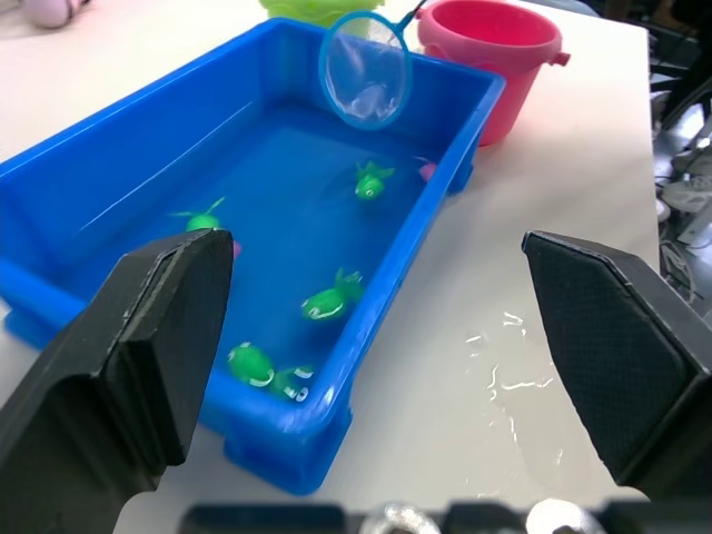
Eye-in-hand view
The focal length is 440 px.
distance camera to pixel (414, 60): 30.2cm
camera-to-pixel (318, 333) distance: 22.2cm
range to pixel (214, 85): 28.9cm
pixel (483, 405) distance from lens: 21.1cm
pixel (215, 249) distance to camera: 8.7cm
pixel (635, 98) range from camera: 47.5cm
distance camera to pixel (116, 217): 25.1cm
